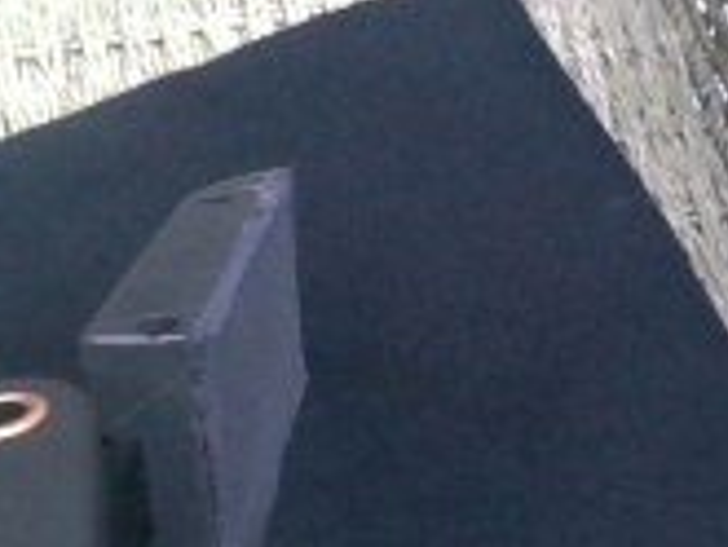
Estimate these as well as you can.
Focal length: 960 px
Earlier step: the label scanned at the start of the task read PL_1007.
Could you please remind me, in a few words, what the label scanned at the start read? PL_1007
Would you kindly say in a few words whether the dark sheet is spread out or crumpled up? Spread out
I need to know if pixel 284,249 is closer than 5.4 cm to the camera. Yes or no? no
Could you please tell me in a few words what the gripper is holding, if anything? Nothing that can be seen
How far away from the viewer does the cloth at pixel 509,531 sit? 20.3 cm
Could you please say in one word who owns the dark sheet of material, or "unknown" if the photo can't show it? Unknown
